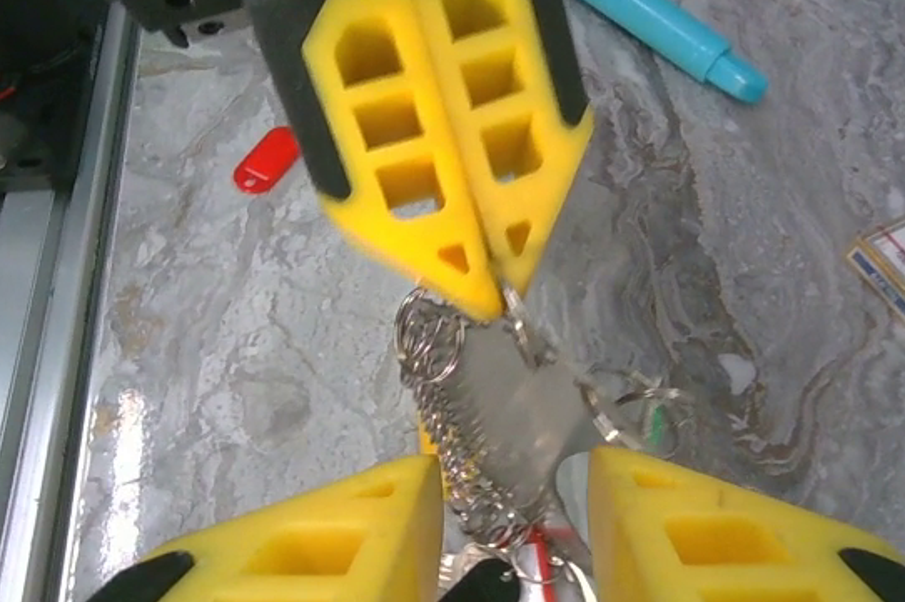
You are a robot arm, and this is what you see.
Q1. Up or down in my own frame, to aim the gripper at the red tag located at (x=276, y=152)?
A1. down

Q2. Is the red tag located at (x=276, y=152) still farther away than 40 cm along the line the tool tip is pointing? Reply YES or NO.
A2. NO

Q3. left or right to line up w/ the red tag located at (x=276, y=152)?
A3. left

